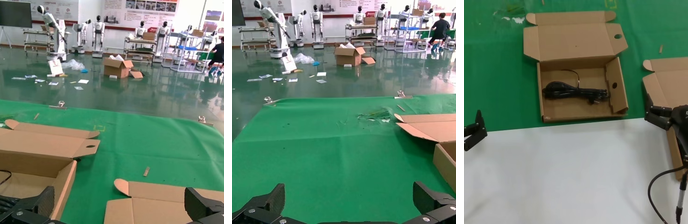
What's the distance to the plain lid @ [168, 205] from the camera position, in feet? Just the number. -> 1.2
What's the distance to the holed box @ [28, 145] from the camera position, in feet? Just the number. -> 1.4
What's the distance to the spot at pixel [219, 102] from the camera position, in feet? Just the number. -> 11.5
What's the distance to the spot at pixel [70, 14] from the camera position, in feet? Just the number. -> 19.7
